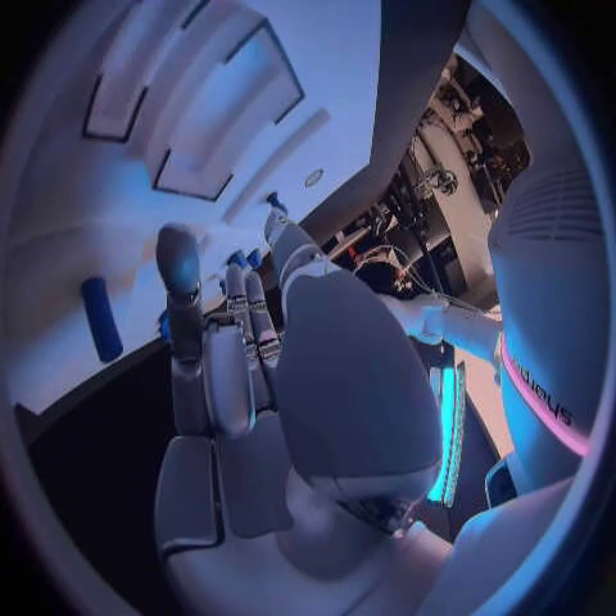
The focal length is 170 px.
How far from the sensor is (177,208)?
8.9cm

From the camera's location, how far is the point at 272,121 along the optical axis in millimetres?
65

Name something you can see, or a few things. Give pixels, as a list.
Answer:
- blue cylindrical peg (102, 317)

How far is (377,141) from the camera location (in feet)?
0.576

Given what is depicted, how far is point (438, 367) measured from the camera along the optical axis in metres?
0.488

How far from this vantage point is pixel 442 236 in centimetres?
108.7

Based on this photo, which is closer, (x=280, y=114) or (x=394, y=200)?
(x=280, y=114)

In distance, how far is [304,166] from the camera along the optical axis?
0.453 ft

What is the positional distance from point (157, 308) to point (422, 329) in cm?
58.3

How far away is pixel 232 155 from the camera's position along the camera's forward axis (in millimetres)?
74

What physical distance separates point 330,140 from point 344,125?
0.017 meters

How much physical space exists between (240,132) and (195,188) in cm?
3.1

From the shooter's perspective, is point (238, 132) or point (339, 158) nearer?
point (238, 132)

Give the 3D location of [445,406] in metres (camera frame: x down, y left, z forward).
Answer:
(0.272, -0.491, 0.435)

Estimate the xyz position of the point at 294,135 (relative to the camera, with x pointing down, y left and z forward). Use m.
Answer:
(-0.098, 0.006, 0.100)

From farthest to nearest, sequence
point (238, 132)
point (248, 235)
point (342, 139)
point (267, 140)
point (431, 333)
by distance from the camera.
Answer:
point (431, 333) > point (248, 235) > point (342, 139) > point (267, 140) > point (238, 132)

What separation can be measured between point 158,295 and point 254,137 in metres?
0.167

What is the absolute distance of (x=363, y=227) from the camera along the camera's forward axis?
4.729 ft
